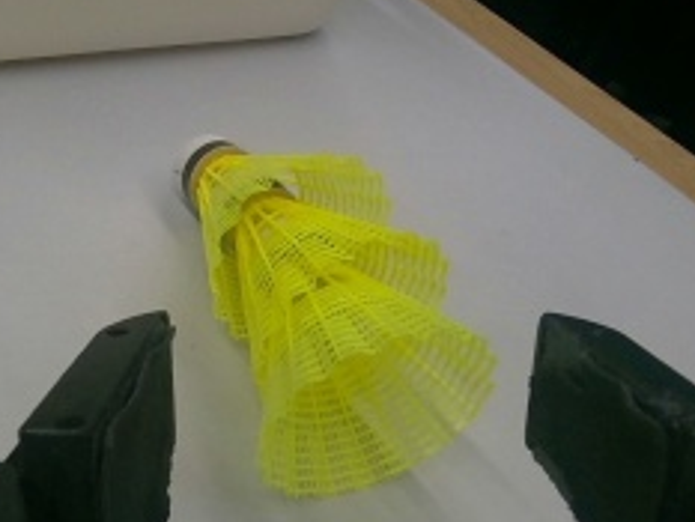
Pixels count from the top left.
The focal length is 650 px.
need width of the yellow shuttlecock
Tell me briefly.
Probably around 6.6 cm.
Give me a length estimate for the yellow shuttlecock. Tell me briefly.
Maybe 9.9 cm.
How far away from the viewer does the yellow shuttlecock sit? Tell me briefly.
19.4 cm.
